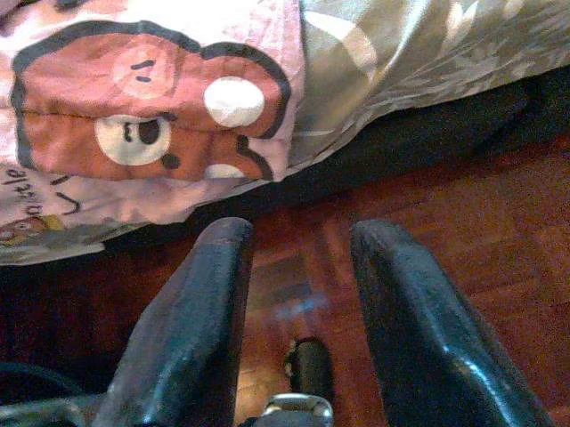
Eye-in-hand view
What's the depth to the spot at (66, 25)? Approximately 25.0 cm.
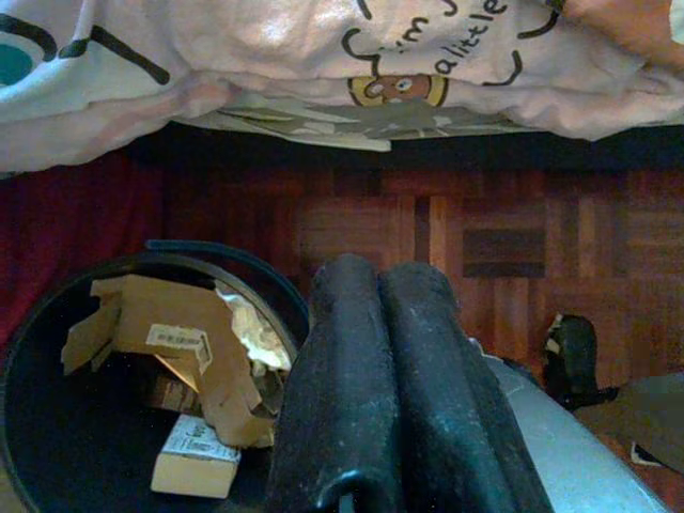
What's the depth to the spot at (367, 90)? Approximately 33.1 cm.
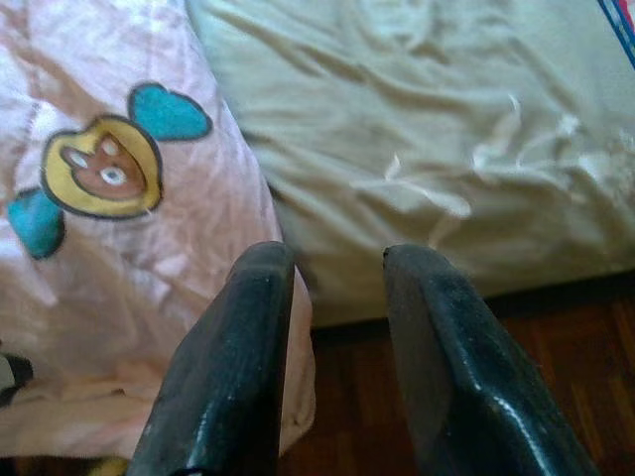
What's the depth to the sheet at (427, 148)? Approximately 30.6 cm.
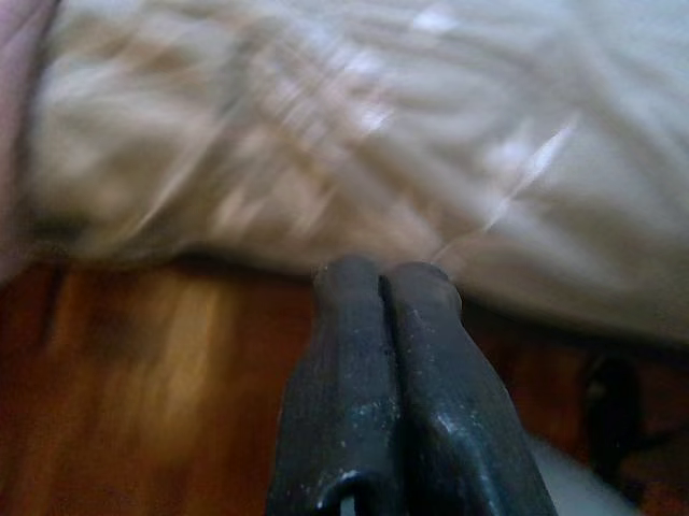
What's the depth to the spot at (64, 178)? Approximately 25.1 cm.
